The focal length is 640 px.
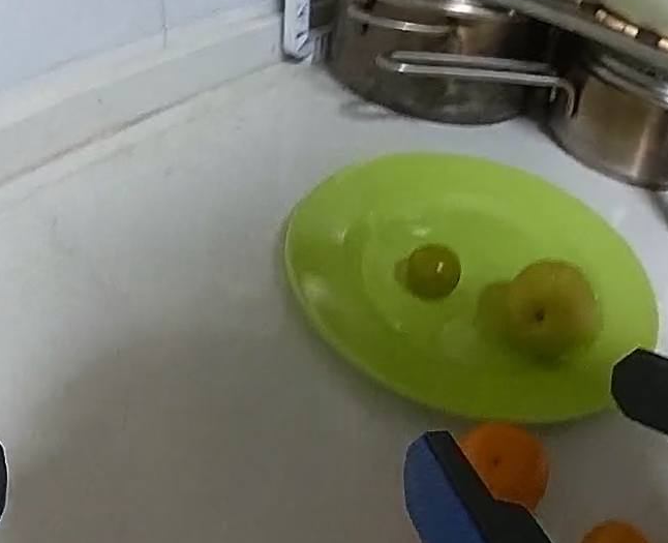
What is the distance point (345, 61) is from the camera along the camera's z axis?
52.1 cm

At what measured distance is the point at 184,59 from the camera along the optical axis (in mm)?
484

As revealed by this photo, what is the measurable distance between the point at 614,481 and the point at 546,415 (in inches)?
2.01

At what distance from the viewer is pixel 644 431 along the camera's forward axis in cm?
29.5

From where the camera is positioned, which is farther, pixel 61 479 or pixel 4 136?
pixel 4 136

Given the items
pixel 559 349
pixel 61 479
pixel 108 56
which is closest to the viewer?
pixel 61 479

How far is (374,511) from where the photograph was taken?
0.252 meters

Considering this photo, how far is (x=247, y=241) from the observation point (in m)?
0.375

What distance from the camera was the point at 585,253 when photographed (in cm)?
38.1

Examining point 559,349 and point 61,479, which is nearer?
point 61,479

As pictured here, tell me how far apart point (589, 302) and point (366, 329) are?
0.115 meters

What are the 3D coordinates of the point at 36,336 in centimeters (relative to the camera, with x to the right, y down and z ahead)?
(-15.1, 3.4, 29.9)

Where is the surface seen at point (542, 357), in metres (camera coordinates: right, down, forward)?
(0.107, 0.043, 0.308)

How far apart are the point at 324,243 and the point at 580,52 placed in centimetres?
27.9

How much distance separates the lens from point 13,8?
35.5cm

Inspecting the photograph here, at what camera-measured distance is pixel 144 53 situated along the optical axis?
1.503 ft

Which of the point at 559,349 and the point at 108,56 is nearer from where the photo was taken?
the point at 559,349

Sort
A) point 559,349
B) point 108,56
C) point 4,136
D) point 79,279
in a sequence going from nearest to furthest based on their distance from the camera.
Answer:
point 559,349
point 79,279
point 4,136
point 108,56

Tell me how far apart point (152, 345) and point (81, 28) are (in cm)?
25.4

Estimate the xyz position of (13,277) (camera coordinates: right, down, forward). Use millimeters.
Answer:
(-181, 4, 328)

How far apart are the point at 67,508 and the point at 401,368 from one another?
0.160 metres

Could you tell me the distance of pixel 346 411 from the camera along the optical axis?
29.0 cm

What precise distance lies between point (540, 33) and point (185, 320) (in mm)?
374
